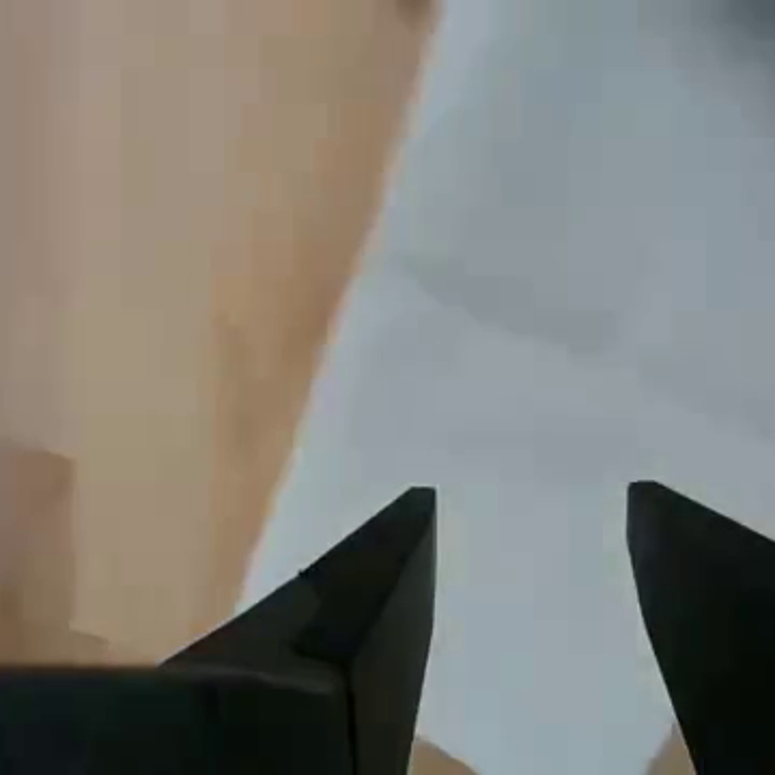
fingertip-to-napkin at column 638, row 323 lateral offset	right 0.033 metres
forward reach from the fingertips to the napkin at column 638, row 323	0.079 metres
